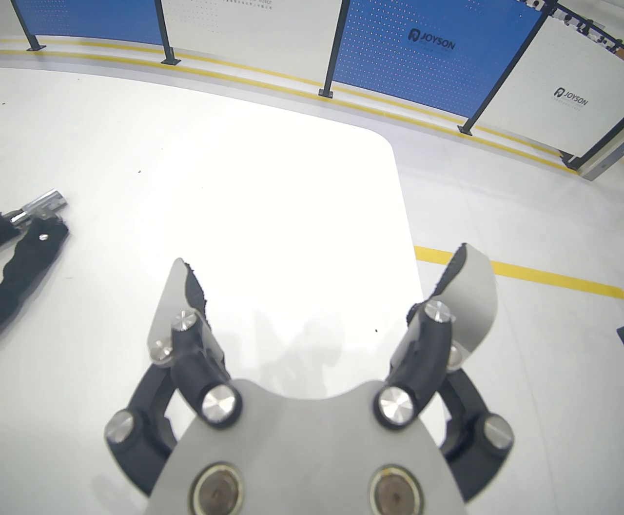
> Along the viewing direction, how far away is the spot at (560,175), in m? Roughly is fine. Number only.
2.04
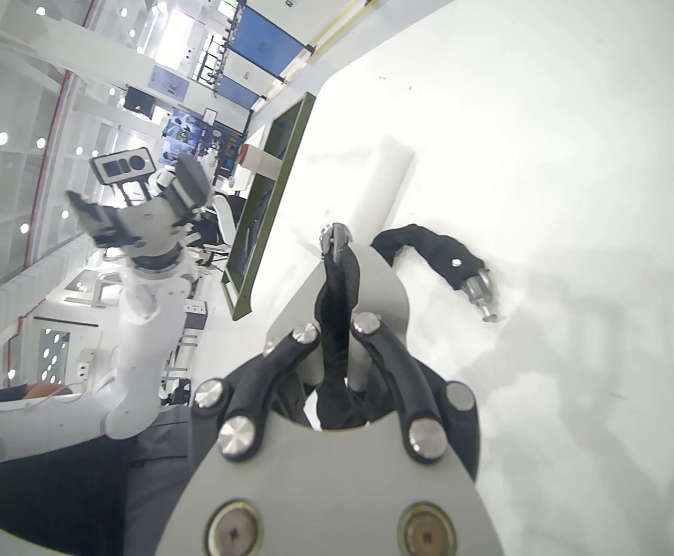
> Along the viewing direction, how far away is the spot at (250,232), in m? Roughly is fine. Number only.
1.04
